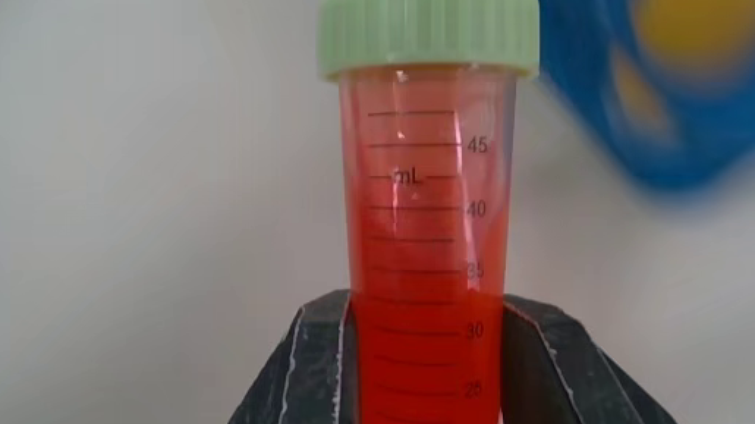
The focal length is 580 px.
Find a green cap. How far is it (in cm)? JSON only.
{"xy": [430, 22], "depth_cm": 7.5}
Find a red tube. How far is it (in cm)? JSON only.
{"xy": [427, 333], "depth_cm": 8.5}
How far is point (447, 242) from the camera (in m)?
0.082
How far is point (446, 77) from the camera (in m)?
0.078
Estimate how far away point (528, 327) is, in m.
0.083
